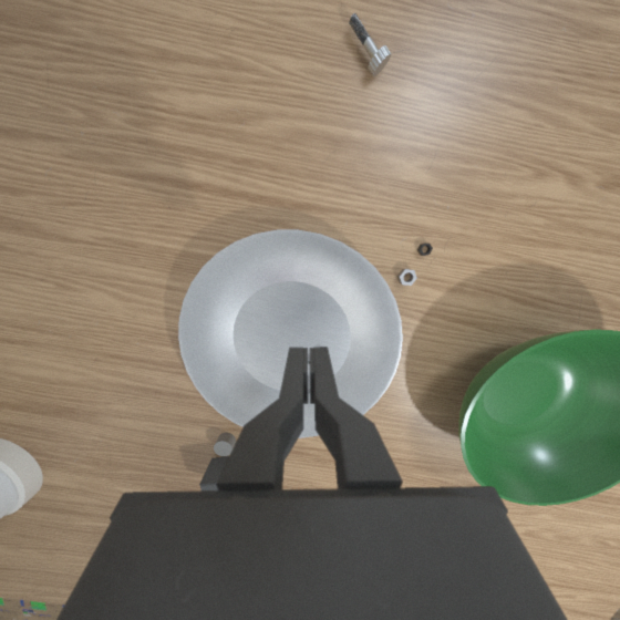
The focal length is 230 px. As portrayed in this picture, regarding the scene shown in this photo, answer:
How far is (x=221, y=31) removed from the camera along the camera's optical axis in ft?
0.527

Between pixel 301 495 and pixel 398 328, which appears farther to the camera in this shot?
pixel 398 328

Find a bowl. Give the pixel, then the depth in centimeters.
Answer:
[546, 419], 23.4 centimeters

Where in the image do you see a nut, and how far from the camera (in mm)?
(411,277), 201 mm

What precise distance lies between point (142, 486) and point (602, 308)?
49.9cm

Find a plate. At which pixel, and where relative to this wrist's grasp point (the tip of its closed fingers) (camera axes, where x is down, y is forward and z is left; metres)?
(281, 312), offset (-0.024, 0.092, 0.024)

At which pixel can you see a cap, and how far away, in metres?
(225, 444), 0.236 metres

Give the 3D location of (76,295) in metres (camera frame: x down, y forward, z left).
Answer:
(-0.013, 0.209, 0.208)

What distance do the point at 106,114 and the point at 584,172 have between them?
364 mm

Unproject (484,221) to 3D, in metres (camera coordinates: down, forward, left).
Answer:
(-0.072, 0.191, -0.142)

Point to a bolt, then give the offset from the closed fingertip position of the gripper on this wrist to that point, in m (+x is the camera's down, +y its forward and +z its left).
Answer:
[370, 48], offset (-0.199, 0.039, -0.040)

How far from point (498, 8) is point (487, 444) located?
345 mm

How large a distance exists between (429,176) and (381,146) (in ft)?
0.143

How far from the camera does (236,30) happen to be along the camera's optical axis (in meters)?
0.160

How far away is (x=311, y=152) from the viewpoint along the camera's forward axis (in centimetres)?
17.9

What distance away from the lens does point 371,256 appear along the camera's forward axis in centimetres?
19.9

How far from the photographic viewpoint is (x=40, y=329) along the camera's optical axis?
0.716 ft

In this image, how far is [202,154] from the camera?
18.0 cm

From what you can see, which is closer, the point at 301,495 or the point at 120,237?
the point at 301,495

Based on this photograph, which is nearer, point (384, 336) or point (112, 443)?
point (384, 336)

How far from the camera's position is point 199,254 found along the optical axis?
19.9 centimetres

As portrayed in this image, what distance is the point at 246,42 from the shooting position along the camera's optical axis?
0.162m
